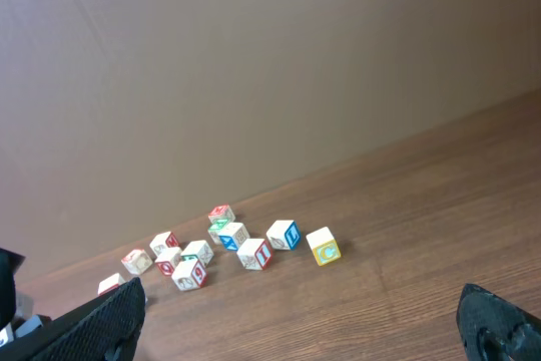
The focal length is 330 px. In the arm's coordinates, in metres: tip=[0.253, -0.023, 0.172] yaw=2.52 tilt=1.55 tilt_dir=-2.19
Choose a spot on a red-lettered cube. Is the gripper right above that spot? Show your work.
Red-lettered cube: pixel (167, 261)
Where the gripper would land: below the picture
Gap right in the picture: about -0.272 m
Gap up in the picture: about 0.313 m
Picture right, in the arm's axes = (cos(yaw), sin(yaw)) = (cos(2.52), sin(2.52)) = (-0.813, 0.582)
Picture up, in the arm's axes = (-sin(yaw), cos(yaw)) = (-0.582, -0.813)
Move = gap right * picture right + gap up * picture up = -0.272 * (-0.813, 0.582) + 0.313 * (-0.582, -0.813) = (0.039, -0.413) m
New position = tip + move = (0.253, -0.023) + (0.039, -0.413) = (0.292, -0.436) m
Distance to move = sqrt(0.039^2 + (-0.413)^2) = 0.415 m
Lined up (within 0.02 m)? 0.415 >= 0.02, so no
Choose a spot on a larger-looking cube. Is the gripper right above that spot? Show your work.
Larger-looking cube: pixel (234, 235)
Where the gripper would land: below the picture
Gap right in the picture: about -0.165 m
Gap up in the picture: about 0.328 m
Picture right, in the arm's axes = (cos(yaw), sin(yaw)) = (cos(2.52), sin(2.52)) = (-0.813, 0.582)
Picture up, in the arm's axes = (-sin(yaw), cos(yaw)) = (-0.582, -0.813)
Move = gap right * picture right + gap up * picture up = -0.165 * (-0.813, 0.582) + 0.328 * (-0.582, -0.813) = (-0.057, -0.363) m
New position = tip + move = (0.253, -0.023) + (-0.057, -0.363) = (0.196, -0.386) m
Distance to move = sqrt((-0.057)^2 + (-0.363)^2) = 0.367 m
Lined up (within 0.02 m)? 0.367 >= 0.02, so no
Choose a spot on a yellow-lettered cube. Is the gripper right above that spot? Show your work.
Yellow-lettered cube: pixel (323, 245)
Where the gripper would land: below the picture
Gap right in the picture: about -0.032 m
Gap up in the picture: about 0.240 m
Picture right, in the arm's axes = (cos(yaw), sin(yaw)) = (cos(2.52), sin(2.52)) = (-0.813, 0.582)
Picture up, in the arm's axes = (-sin(yaw), cos(yaw)) = (-0.582, -0.813)
Move = gap right * picture right + gap up * picture up = -0.032 * (-0.813, 0.582) + 0.240 * (-0.582, -0.813) = (-0.114, -0.214) m
New position = tip + move = (0.253, -0.023) + (-0.114, -0.214) = (0.139, -0.237) m
Distance to move = sqrt((-0.114)^2 + (-0.214)^2) = 0.242 m
Lined up (within 0.02 m)? 0.242 >= 0.02, so no
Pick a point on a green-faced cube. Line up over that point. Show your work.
Green-faced cube: pixel (198, 251)
Where the gripper would land: below the picture
Gap right in the picture: about -0.219 m
Gap up in the picture: about 0.312 m
Picture right, in the arm's axes = (cos(yaw), sin(yaw)) = (cos(2.52), sin(2.52)) = (-0.813, 0.582)
Picture up, in the arm's axes = (-sin(yaw), cos(yaw)) = (-0.582, -0.813)
Move = gap right * picture right + gap up * picture up = -0.219 * (-0.813, 0.582) + 0.312 * (-0.582, -0.813) = (-0.004, -0.381) m
New position = tip + move = (0.253, -0.023) + (-0.004, -0.381) = (0.249, -0.404) m
Distance to move = sqrt((-0.004)^2 + (-0.381)^2) = 0.381 m
Already lined up (within 0.02 m)? 0.381 >= 0.02, so no
